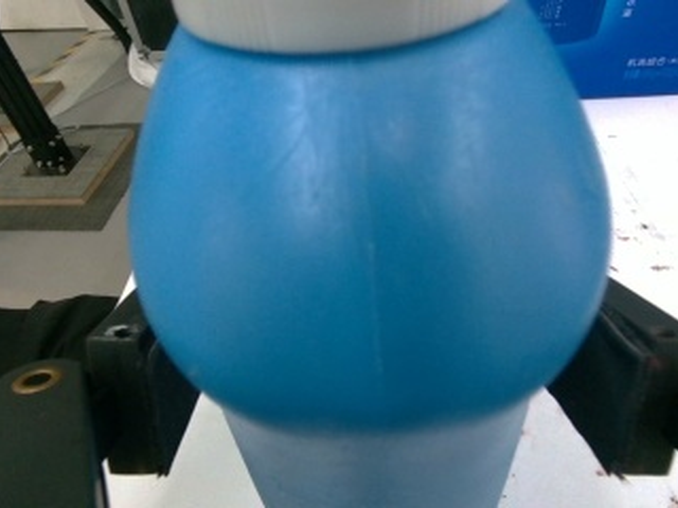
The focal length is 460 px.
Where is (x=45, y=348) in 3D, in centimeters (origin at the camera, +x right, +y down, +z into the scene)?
(-22.5, 7.2, 34.5)

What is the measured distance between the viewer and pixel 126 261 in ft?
4.077

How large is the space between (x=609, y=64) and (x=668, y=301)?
0.203 metres

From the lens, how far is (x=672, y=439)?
69mm

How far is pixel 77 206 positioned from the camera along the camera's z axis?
4.680 feet

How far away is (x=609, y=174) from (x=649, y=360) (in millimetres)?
271

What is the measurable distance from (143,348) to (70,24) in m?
3.344

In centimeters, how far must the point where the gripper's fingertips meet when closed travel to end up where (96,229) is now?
142.9

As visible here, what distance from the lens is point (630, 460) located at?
0.235 feet

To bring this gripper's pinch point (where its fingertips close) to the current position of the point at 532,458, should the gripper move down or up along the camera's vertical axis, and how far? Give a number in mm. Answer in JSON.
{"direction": "down", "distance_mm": 72}

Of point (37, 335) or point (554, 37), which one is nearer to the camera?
point (554, 37)

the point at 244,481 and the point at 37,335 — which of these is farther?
the point at 37,335

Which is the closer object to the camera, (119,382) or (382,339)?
(382,339)

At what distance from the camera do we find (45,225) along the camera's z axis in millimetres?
1373

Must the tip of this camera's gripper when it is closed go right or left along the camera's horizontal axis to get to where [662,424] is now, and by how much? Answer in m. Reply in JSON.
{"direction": "right", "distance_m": 0.043}

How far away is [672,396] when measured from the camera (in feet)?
0.223

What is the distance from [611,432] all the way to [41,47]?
3.154 m

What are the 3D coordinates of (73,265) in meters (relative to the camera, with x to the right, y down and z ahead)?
(-0.735, 0.032, 1.246)

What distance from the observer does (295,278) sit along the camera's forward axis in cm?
4.1

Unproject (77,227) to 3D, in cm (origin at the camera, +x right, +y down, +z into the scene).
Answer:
(-78.8, -8.0, 135.6)

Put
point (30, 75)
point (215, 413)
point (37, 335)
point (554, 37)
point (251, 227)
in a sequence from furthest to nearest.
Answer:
point (30, 75)
point (37, 335)
point (554, 37)
point (215, 413)
point (251, 227)

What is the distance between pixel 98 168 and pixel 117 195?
160 millimetres

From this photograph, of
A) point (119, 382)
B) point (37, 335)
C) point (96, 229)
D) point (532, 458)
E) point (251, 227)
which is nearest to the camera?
point (251, 227)

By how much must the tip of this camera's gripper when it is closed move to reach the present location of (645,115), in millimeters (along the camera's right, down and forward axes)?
(218, -108, 228)

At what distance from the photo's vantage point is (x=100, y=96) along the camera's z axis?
6.485ft

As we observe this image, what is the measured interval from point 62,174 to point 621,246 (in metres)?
1.676

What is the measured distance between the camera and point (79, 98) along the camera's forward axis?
6.466ft
